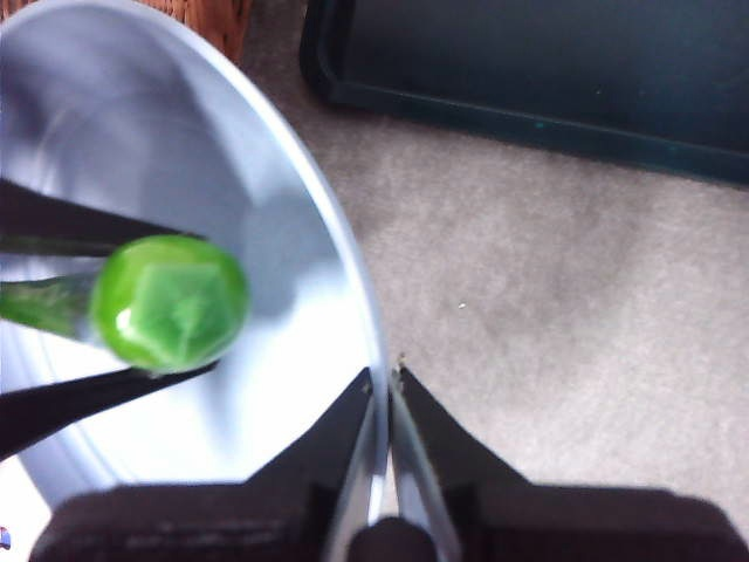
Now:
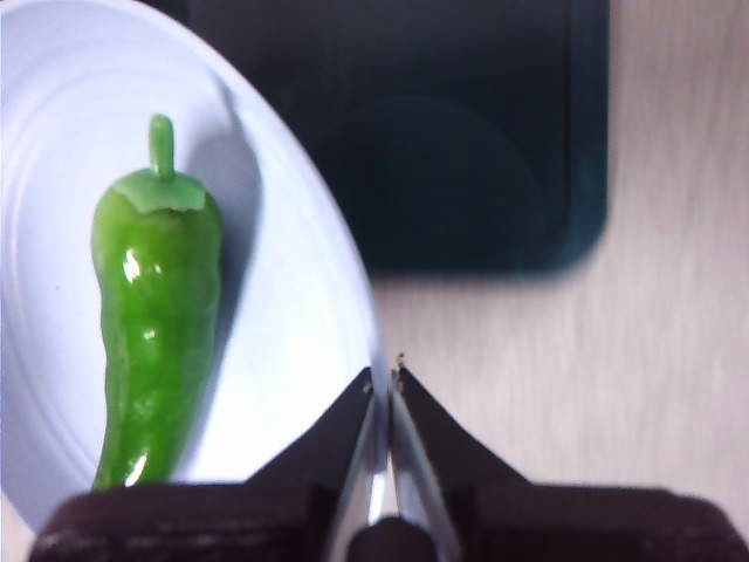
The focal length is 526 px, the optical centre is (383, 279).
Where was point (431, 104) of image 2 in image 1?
out of view
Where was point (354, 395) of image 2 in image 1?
on the gripper
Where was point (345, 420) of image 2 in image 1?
on the gripper
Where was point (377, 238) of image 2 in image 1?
[680, 114]
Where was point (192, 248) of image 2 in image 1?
out of view
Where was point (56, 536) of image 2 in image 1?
on the gripper
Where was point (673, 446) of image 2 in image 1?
out of view
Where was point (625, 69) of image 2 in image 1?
out of view
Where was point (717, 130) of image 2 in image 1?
out of view
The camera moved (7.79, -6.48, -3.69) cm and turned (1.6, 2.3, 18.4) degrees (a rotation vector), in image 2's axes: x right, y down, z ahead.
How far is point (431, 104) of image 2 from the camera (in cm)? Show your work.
Same point in image 1: out of view, so can't triangulate
Depth by eye ~ 21.3 cm
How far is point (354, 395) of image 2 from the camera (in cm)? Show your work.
Same point in image 1: it moves with the camera, so can't triangulate
Depth by eye ~ 11.2 cm
